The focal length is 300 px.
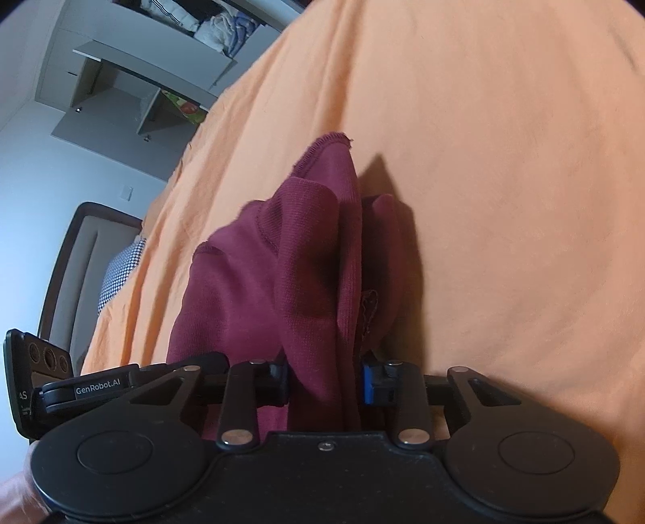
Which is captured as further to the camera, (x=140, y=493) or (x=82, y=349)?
(x=82, y=349)

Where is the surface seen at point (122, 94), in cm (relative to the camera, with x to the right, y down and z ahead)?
(-234.1, -204.6, 230.4)

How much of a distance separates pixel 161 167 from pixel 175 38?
1322mm

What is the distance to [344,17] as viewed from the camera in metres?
0.320

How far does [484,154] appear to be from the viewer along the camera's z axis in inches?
6.01

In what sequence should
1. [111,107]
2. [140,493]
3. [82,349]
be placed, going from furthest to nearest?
1. [111,107]
2. [82,349]
3. [140,493]

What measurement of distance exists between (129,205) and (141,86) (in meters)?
1.453

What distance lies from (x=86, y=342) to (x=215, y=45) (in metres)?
2.452

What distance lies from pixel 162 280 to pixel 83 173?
2585 mm

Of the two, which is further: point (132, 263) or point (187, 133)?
point (187, 133)

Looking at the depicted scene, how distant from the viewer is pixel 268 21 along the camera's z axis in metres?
1.736

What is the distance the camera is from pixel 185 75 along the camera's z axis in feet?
6.581

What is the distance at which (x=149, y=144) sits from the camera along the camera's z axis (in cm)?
250.8

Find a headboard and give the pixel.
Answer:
(69, 274)

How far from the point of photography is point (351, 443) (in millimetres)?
56

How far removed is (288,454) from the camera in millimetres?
52

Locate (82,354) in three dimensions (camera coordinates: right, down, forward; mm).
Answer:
(-1385, 432, 1218)

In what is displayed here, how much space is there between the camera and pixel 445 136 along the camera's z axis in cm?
17.6
